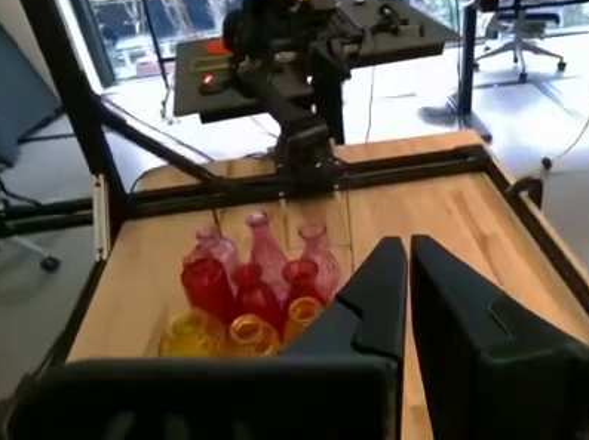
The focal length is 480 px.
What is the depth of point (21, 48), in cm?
327.8
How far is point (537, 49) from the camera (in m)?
3.672
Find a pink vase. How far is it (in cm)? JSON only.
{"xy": [269, 257], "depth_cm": 60.9}
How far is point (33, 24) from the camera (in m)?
0.704
